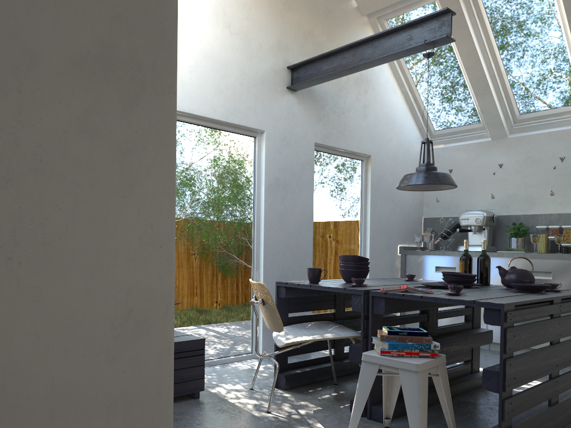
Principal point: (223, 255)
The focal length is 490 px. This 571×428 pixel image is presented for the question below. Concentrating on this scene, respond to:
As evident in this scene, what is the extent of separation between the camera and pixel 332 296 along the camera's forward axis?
4.02m

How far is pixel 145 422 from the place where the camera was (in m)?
1.73

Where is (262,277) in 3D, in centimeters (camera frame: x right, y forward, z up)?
(35, 455, -21)

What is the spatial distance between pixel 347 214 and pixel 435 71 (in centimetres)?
199

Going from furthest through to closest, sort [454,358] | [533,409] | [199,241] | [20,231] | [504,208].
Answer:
[504,208]
[199,241]
[454,358]
[533,409]
[20,231]

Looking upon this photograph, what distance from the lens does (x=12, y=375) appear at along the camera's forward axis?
4.74 feet

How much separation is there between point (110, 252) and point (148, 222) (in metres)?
0.18

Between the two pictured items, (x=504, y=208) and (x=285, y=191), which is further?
(x=504, y=208)

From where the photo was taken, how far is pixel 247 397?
3.37 m

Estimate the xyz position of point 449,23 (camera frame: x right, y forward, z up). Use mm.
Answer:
(1638, 3520, 1679)

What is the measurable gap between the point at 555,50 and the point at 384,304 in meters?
3.74

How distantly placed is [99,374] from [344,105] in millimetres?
4509

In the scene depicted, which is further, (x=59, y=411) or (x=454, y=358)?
(x=454, y=358)

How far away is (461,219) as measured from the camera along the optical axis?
555 cm

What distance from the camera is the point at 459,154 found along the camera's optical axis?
597cm

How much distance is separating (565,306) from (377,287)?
107 cm

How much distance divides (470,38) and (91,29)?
15.5ft

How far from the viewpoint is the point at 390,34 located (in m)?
3.89

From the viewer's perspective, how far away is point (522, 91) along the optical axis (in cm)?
524

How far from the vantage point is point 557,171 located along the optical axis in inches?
203

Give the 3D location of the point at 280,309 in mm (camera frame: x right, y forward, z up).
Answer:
(404, 3626, -401)

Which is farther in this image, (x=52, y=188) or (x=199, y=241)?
(x=199, y=241)

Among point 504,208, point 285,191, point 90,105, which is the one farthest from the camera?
point 504,208
